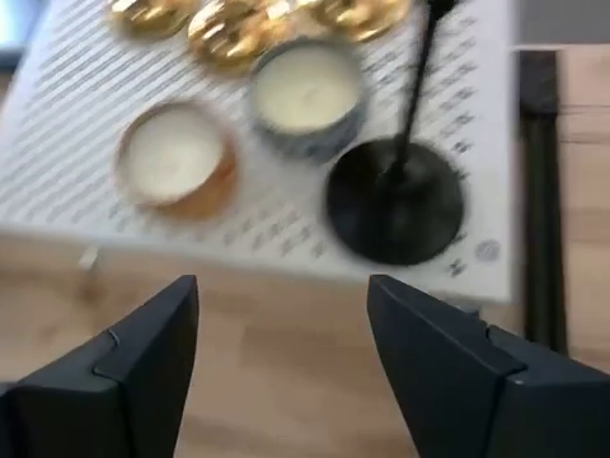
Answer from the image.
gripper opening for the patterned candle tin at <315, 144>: 2 inches.
